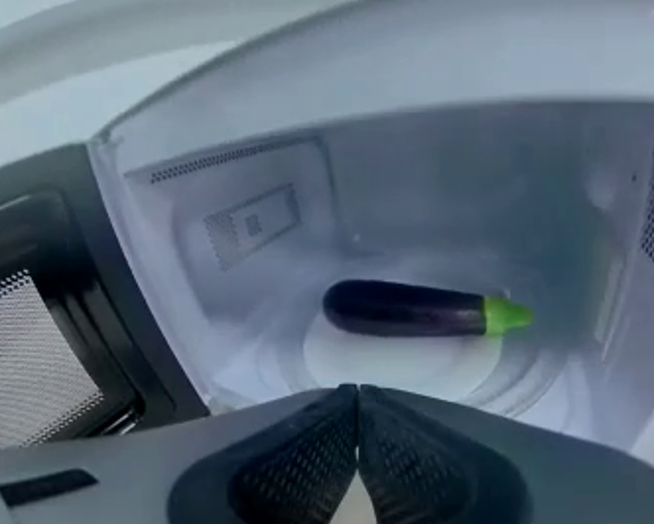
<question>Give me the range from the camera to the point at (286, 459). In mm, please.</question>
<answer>71mm</answer>
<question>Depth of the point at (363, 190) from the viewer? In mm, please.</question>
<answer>391mm</answer>
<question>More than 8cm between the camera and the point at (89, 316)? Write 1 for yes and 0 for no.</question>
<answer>1</answer>
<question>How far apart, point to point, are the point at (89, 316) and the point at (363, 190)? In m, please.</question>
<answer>0.330m</answer>
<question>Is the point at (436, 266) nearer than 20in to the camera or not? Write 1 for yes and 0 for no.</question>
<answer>1</answer>
